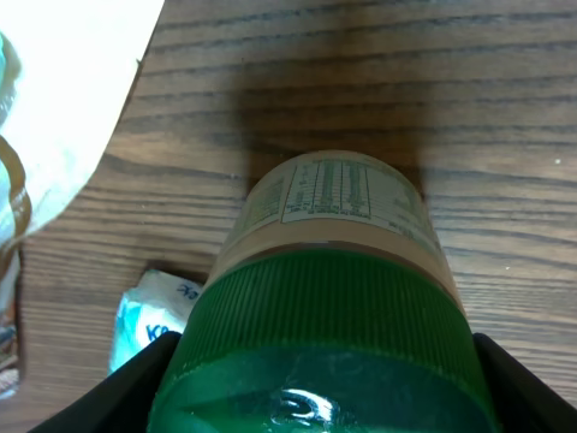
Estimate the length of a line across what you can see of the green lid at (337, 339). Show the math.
True size ≈ 5.5 cm
Edges: (180, 340), (471, 339)
Apparent size = √((471 − 180)² + (340 − 339)²) = 291 px
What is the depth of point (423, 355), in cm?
6.2
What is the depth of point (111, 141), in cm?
13.5
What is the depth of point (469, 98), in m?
0.12
